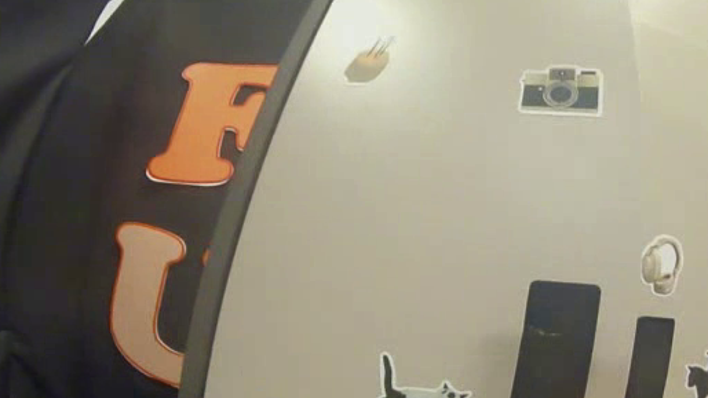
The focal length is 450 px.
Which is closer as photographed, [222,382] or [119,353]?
[222,382]

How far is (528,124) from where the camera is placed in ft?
0.886

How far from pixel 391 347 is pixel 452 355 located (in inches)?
1.42

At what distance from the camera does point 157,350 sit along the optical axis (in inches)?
28.79

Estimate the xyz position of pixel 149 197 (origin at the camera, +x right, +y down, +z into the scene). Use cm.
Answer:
(-40.3, -0.2, 79.7)

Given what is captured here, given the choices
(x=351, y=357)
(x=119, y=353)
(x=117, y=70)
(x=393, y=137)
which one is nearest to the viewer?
(x=351, y=357)

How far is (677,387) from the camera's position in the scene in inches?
8.81

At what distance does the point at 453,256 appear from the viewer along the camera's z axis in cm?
25.6

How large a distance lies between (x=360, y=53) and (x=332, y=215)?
15.2cm

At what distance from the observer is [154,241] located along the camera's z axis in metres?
0.773

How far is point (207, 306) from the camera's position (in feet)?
0.882

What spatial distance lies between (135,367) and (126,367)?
0.079 feet

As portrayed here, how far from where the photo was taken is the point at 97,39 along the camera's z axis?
87.9cm

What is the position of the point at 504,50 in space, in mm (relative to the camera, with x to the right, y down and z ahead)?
(109, -128, 298)

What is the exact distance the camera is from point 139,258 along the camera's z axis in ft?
2.514

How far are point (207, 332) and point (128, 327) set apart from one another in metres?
0.613

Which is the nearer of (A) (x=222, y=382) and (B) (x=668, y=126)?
(A) (x=222, y=382)

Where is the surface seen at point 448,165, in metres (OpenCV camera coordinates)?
(0.060, -0.024, 0.277)

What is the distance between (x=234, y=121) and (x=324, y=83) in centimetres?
56.4

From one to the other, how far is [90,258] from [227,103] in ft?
1.479

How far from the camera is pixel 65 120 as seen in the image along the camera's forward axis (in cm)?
79.3

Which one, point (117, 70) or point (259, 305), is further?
point (117, 70)

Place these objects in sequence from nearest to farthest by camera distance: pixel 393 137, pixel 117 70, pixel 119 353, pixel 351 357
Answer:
pixel 351 357 → pixel 393 137 → pixel 119 353 → pixel 117 70
